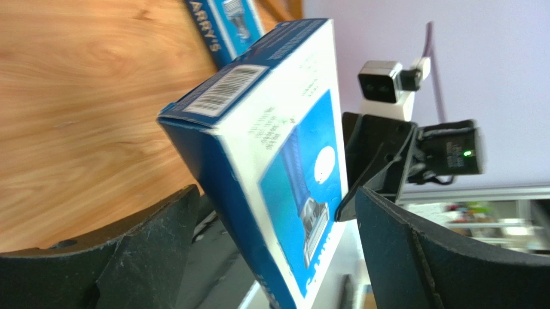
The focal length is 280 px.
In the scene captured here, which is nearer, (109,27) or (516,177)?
(109,27)

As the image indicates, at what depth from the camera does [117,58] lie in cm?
25.6

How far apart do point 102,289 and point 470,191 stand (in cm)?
88.2

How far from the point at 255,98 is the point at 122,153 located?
19.2 cm

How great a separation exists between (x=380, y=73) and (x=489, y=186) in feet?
2.147

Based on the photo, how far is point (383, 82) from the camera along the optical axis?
0.286m

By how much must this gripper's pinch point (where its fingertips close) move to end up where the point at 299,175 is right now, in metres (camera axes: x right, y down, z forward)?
(0.013, -0.008, 0.015)

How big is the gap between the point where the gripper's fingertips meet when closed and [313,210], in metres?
0.053

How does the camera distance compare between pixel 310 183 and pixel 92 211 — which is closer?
pixel 310 183

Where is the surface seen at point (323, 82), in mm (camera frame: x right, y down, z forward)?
(26, -43, 161)

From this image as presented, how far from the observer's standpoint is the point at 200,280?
0.310 m

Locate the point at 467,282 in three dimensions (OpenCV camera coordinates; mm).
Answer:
(41, 27, 60)

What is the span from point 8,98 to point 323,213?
0.231 m

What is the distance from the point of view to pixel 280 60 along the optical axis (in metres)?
0.126

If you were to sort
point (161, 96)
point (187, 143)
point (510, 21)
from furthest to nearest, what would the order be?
1. point (510, 21)
2. point (161, 96)
3. point (187, 143)

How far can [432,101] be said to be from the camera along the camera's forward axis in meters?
0.688

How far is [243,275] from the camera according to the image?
1.232ft

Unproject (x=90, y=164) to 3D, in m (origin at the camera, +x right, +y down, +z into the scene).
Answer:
(-0.154, 0.006, 0.226)

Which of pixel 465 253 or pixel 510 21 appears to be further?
pixel 510 21

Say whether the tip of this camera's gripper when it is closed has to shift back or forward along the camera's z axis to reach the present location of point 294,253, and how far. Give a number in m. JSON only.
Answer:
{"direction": "forward", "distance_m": 0.032}

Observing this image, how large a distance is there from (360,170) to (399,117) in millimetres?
70

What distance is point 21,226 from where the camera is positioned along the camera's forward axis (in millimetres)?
183

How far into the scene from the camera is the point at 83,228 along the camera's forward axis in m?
0.216

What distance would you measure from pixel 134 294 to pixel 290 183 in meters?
0.093

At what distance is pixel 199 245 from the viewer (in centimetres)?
31.7

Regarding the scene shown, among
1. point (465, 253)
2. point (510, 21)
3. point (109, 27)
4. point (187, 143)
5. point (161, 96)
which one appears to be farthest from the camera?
point (510, 21)

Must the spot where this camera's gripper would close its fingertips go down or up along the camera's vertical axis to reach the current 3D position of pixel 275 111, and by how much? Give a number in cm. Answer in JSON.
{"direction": "up", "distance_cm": 4.0}
